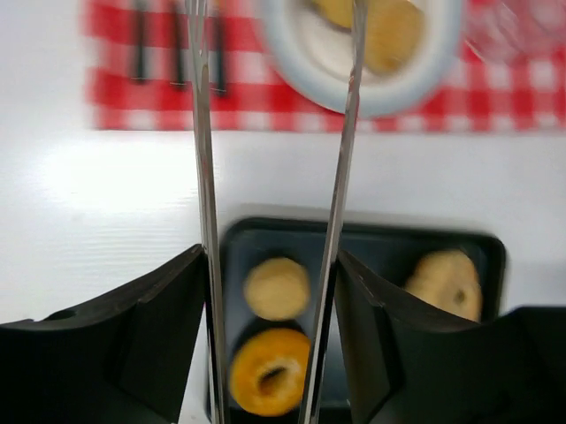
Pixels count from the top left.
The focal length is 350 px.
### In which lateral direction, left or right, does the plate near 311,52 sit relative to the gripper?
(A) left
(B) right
(B)

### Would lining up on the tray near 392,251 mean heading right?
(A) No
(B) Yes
(B)

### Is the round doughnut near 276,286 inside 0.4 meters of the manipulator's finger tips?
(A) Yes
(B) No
(A)

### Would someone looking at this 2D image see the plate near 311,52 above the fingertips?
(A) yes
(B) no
(A)

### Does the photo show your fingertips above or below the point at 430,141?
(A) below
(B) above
(A)

